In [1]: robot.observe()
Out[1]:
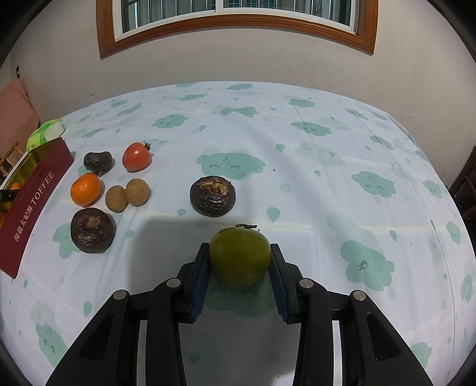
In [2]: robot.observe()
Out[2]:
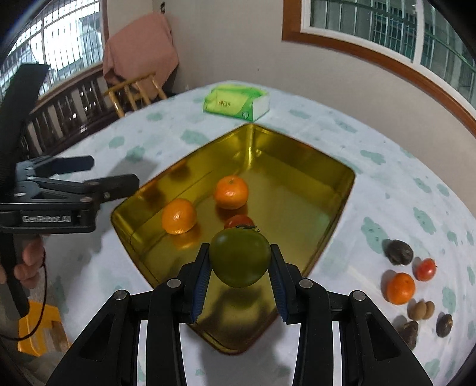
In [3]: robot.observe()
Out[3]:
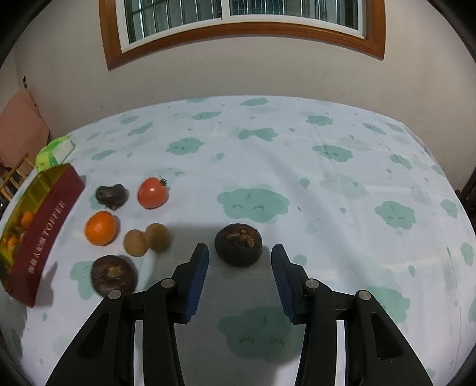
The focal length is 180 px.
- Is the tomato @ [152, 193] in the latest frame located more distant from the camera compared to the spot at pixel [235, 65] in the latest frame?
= no
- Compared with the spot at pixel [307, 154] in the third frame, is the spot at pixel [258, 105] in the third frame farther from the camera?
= yes
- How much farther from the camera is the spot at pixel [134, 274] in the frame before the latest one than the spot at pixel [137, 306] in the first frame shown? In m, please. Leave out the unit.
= 0.100
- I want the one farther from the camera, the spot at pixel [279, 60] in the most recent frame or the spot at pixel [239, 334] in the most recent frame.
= spot at pixel [279, 60] in the most recent frame
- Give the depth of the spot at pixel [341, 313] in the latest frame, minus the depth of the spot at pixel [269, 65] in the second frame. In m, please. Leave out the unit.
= -0.881
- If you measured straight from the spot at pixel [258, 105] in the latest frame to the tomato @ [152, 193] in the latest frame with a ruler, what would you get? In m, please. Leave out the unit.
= 0.324
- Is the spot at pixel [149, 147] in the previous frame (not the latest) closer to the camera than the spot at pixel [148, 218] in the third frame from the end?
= no
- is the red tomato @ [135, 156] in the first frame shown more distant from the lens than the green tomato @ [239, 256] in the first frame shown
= yes
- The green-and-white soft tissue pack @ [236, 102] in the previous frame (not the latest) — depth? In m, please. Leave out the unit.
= 0.342
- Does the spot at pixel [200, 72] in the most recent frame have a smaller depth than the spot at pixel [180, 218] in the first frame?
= no
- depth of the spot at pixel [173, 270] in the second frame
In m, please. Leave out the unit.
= 0.169
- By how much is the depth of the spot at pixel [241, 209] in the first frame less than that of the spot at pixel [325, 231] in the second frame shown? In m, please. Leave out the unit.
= 0.043
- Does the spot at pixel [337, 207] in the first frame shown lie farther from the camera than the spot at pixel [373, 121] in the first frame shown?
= no
